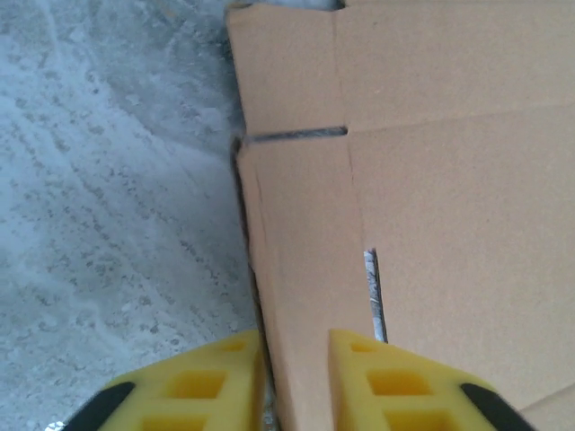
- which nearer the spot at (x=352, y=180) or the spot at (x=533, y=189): spot at (x=352, y=180)
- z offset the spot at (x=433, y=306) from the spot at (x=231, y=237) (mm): 51
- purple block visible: No
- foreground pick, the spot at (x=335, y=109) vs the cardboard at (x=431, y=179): spot at (x=335, y=109)
